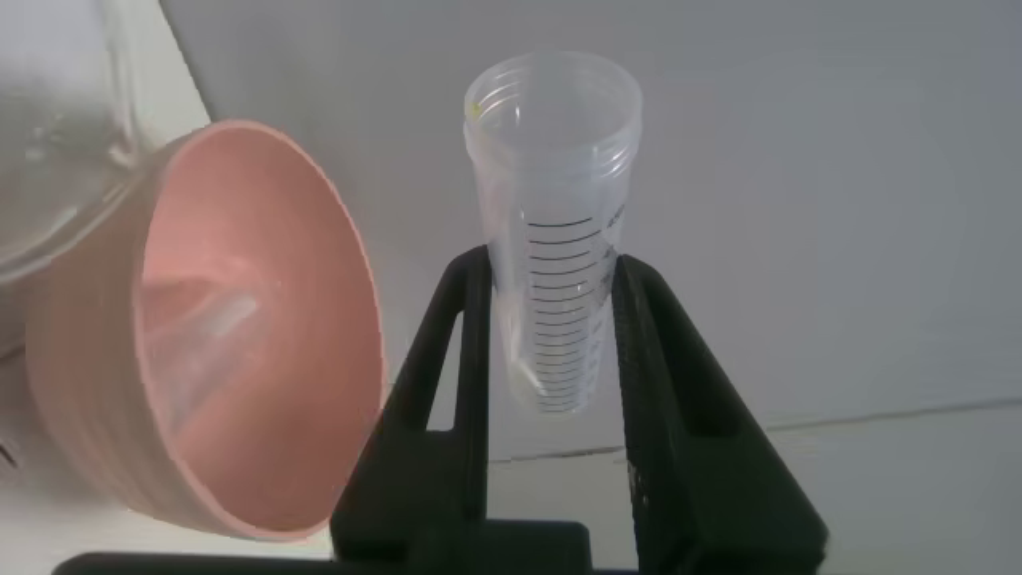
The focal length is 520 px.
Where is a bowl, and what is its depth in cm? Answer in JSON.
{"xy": [240, 334], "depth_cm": 23.3}
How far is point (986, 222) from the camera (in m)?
0.287
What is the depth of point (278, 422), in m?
0.237
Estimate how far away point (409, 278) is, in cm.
31.3
